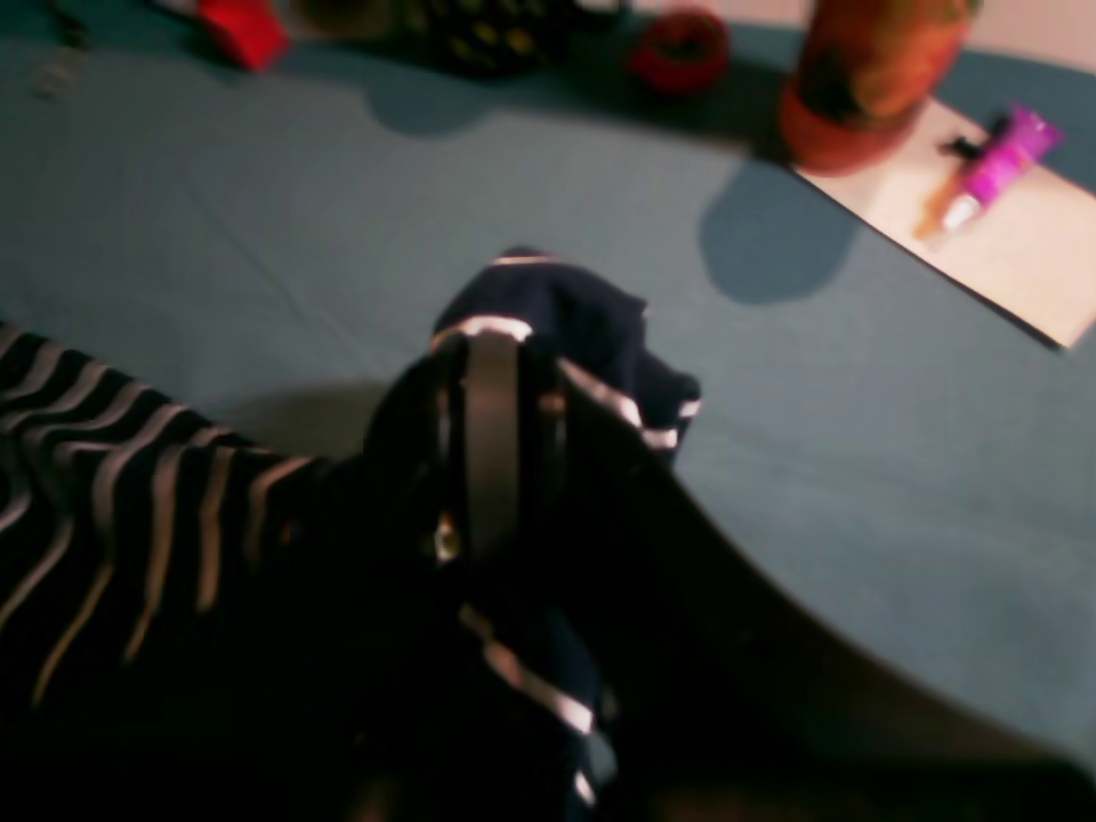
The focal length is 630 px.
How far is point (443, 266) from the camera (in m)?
0.311
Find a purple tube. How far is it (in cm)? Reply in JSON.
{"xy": [1014, 152], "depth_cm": 28.3}
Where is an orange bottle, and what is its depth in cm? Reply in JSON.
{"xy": [881, 43], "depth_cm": 23.6}
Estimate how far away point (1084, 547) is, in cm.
23.3
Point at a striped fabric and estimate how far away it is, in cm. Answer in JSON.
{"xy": [30, 515], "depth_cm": 28.0}
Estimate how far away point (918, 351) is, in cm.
26.8
